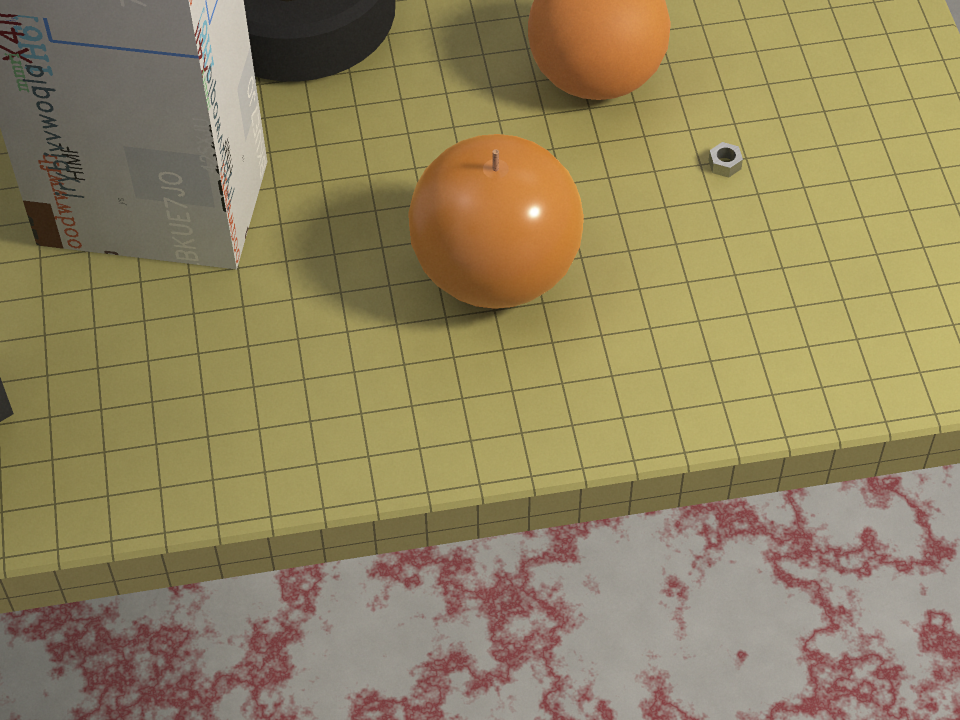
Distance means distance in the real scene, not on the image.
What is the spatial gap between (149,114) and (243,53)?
5.7 cm

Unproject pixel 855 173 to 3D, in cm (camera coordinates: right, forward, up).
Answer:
(16.2, 85.4, 8.0)

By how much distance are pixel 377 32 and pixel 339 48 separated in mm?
23

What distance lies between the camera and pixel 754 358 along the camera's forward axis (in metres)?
0.80

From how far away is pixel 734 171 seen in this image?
85.2 cm

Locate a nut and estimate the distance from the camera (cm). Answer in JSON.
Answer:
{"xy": [725, 153], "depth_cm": 85.7}

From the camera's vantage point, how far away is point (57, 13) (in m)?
0.71

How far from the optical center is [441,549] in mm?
1722

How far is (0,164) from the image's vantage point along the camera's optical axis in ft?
2.82

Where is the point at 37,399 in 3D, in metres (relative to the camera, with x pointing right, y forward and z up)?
(-0.176, 0.790, -0.016)

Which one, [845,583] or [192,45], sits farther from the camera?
[845,583]

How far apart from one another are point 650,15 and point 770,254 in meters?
0.11

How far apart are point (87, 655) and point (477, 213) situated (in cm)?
100.6

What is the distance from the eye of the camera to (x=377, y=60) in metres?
0.89

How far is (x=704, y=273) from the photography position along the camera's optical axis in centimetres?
82.3

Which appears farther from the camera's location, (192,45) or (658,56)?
(658,56)

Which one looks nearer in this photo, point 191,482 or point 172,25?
point 172,25

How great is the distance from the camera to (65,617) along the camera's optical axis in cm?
168.7
